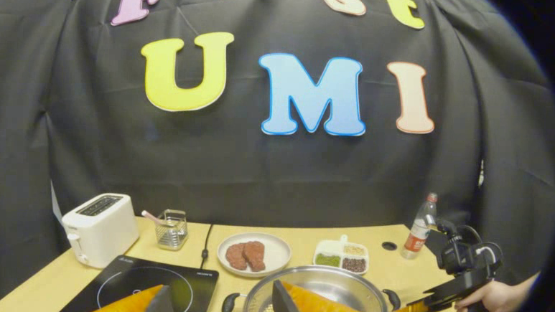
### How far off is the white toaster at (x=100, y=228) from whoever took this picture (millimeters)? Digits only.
434

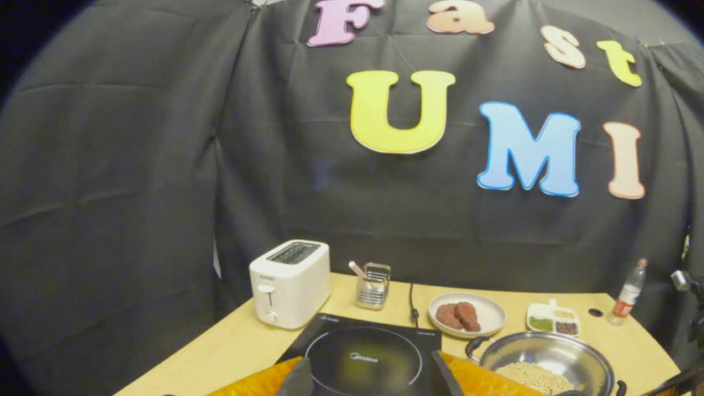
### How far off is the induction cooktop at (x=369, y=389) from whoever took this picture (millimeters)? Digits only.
323

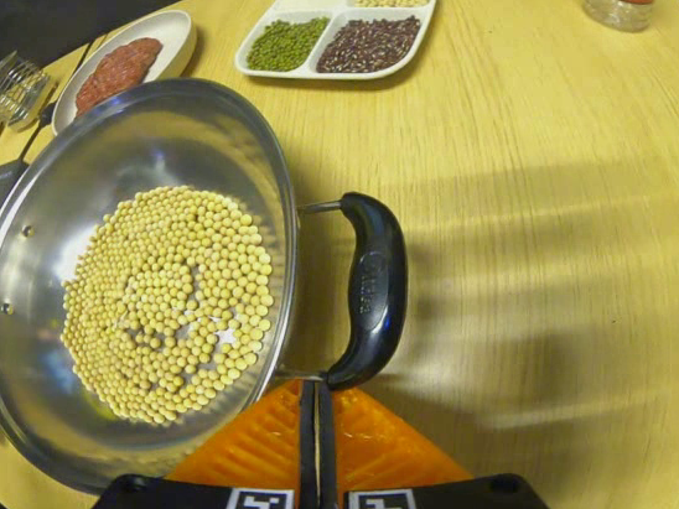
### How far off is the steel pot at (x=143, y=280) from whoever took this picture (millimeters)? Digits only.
242

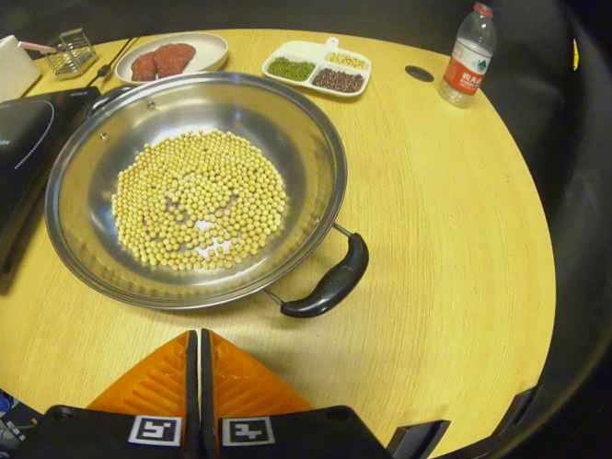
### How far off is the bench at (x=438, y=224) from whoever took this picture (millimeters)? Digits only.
308

